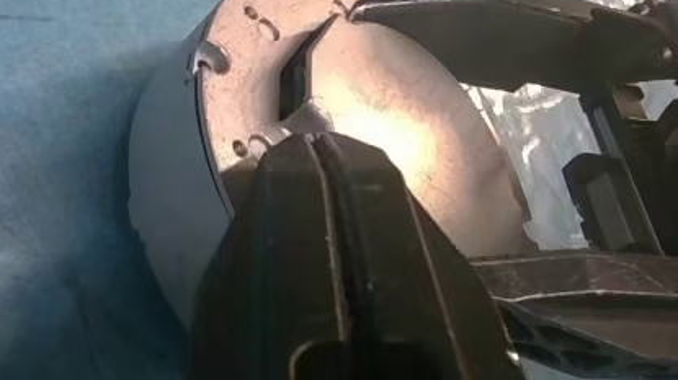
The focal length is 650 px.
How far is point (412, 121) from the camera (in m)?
0.126
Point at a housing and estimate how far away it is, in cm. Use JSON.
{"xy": [361, 111], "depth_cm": 12.0}
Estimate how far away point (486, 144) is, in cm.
13.1
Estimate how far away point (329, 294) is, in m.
0.065
